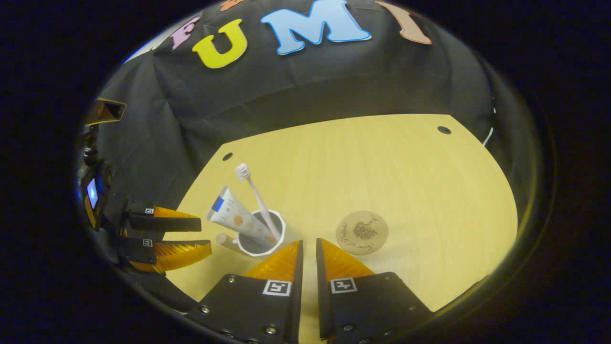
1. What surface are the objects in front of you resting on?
A pale wooden tabletop
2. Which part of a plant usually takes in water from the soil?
The roots
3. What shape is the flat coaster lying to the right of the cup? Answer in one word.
Round
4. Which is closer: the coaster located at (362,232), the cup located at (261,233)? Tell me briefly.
Going with the cup.
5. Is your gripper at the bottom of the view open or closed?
My gripper is slightly open, with a narrow gap between its fingers.
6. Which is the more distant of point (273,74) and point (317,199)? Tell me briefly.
Point (273,74) is more distant.
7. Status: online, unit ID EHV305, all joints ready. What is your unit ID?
My unit ID is EHV305.
